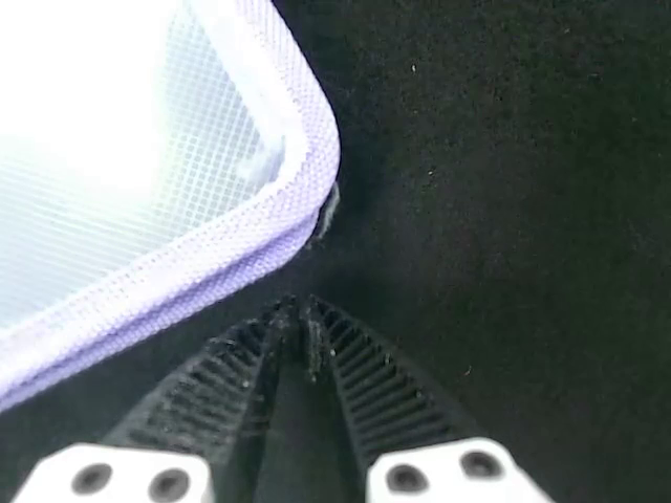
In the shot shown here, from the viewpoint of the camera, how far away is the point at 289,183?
143 mm

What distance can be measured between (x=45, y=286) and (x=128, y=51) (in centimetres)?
8.9

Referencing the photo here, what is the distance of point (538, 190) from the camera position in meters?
0.170

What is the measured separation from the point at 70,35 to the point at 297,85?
91 mm

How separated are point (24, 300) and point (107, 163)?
5.5cm

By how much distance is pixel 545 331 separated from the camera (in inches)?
6.64

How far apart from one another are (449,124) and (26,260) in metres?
0.157

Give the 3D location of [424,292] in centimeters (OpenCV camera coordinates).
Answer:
(3.4, 1.7, 16.9)

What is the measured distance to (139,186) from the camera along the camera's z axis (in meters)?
0.170

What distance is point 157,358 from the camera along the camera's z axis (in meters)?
0.173

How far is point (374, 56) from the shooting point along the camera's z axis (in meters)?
0.173

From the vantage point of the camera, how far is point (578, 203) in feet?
0.557

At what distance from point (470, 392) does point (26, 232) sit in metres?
0.166

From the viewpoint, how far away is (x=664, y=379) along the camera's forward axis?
6.49 inches

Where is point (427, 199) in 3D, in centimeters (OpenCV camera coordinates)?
(3.6, -1.7, 17.0)

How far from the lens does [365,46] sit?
17.3 cm

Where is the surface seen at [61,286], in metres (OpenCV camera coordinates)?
(-0.093, 0.014, 0.166)
